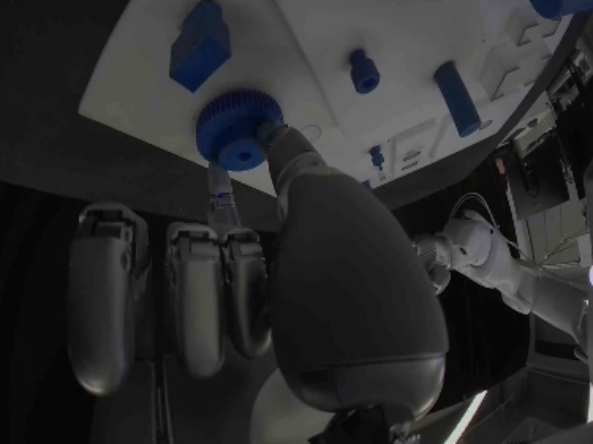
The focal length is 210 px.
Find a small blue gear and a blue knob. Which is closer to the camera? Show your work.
Small blue gear: at (228, 128), depth ≈ 12.4 cm
Blue knob: at (364, 76), depth ≈ 8.5 cm
Depths: 8.5 < 12.4
Closer: blue knob
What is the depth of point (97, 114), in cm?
9.8
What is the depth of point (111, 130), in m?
0.119
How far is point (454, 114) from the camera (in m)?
0.097
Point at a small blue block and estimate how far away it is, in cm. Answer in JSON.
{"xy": [201, 46], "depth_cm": 6.1}
